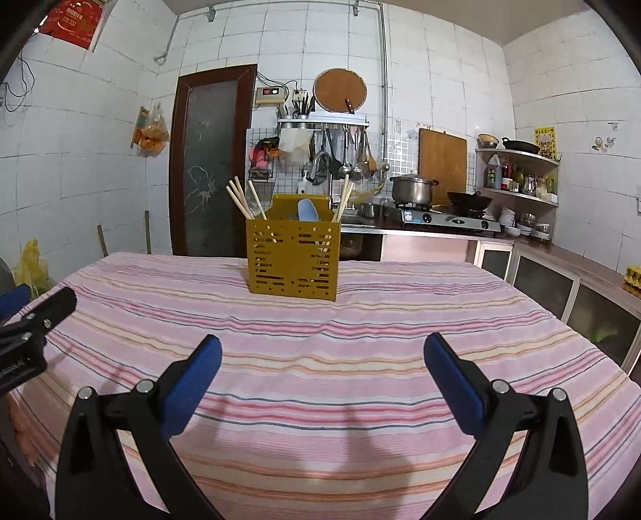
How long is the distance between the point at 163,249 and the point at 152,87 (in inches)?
54.68

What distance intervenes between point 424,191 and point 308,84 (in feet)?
3.573

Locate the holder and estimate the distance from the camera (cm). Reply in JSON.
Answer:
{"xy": [294, 265], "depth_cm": 39.6}

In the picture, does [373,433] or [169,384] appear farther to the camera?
[373,433]

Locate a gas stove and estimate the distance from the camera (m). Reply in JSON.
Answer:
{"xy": [448, 220], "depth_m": 1.211}

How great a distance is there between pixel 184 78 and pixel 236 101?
561 mm

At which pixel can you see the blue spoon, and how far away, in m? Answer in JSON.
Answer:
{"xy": [307, 210], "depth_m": 0.428}

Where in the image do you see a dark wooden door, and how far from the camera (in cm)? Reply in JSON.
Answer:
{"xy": [210, 159], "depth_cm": 154.1}

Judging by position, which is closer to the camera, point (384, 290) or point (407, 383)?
point (407, 383)

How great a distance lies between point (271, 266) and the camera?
1.312 ft

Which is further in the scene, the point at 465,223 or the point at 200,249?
the point at 200,249

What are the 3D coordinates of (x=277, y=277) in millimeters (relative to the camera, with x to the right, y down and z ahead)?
(-73, 25, 408)

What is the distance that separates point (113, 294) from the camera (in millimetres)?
334

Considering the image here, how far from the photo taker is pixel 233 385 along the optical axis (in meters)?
0.204

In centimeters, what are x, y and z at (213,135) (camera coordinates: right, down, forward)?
(-78.0, -92.0, 148.5)

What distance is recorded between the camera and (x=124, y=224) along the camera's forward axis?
131.9 cm

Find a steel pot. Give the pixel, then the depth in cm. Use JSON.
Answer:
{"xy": [412, 187], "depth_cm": 125.1}

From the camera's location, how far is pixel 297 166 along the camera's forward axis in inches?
61.35

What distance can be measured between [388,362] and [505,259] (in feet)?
4.773

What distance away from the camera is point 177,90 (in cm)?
132.6

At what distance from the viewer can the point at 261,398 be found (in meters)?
0.192

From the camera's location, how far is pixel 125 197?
130.0cm
